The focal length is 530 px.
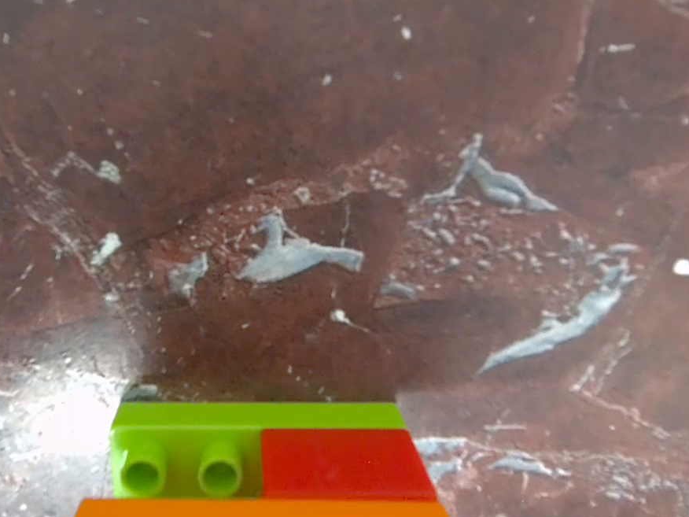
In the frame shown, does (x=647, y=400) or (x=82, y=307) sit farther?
(x=647, y=400)

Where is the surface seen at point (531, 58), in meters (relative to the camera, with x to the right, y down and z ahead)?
(0.035, -0.036, 0.110)

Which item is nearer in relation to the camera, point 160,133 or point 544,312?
point 160,133

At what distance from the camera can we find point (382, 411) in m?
0.12

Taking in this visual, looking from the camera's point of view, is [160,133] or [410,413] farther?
[410,413]

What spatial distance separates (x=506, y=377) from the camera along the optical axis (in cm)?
13.0

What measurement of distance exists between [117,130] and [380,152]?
2.09 inches

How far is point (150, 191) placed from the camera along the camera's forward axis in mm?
104

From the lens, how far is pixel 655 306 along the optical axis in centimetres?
13.1

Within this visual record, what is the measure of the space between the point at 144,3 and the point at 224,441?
3.27 inches

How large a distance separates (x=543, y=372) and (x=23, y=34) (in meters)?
0.13

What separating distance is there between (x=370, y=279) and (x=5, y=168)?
79mm

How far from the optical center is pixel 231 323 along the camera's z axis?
0.12 metres

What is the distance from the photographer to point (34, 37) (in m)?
0.09

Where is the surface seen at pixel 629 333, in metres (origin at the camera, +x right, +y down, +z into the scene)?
(0.062, 0.015, 0.132)

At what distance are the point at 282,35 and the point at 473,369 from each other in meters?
0.08

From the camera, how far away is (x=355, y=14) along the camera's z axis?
0.10 m

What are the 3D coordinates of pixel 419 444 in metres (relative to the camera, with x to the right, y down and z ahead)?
(0.016, 0.041, 0.131)

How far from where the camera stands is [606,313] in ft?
0.42

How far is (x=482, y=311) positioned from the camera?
0.12 metres
